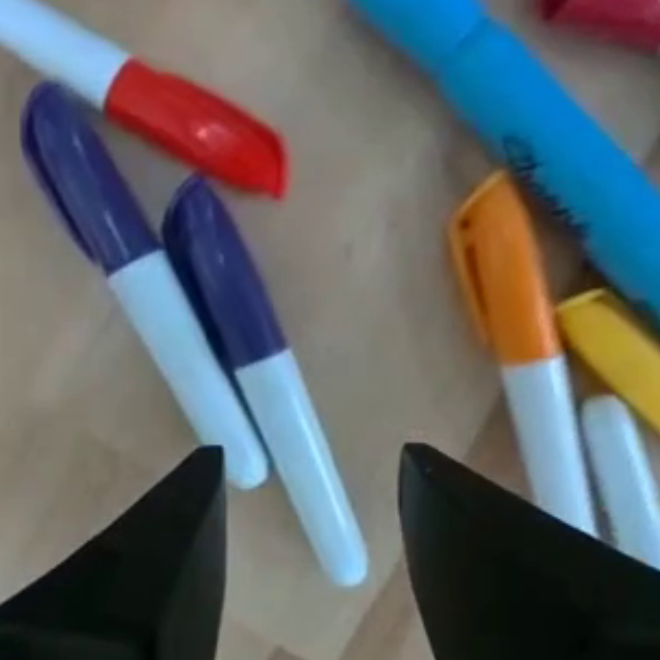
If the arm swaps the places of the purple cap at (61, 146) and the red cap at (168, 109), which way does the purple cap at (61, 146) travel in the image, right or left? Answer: right
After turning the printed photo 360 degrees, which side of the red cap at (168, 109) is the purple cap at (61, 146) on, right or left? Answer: left
